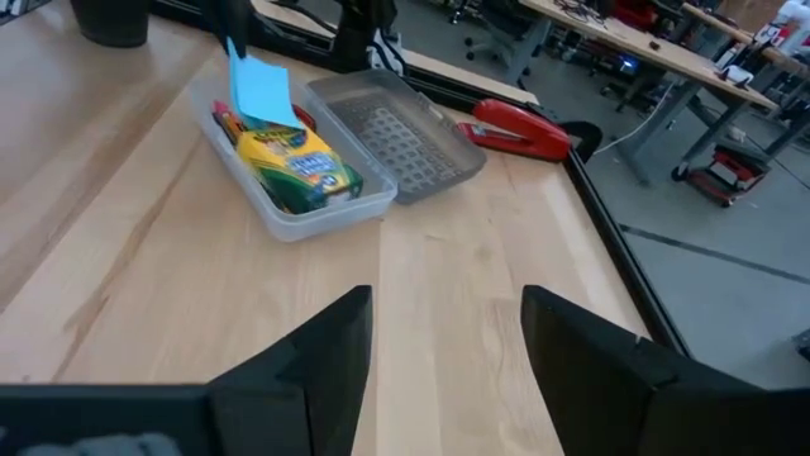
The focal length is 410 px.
Left or right: which way must the jaws travel to line up with the notepad at (x=260, y=80)?
Left.
In the gripper's own frame, what's the up/down move from the current aim to the notepad at (x=260, y=80)?
5.3 centimetres up.
How far forward until the jaws are level with the notepad at (x=260, y=80)?
30.2 centimetres.
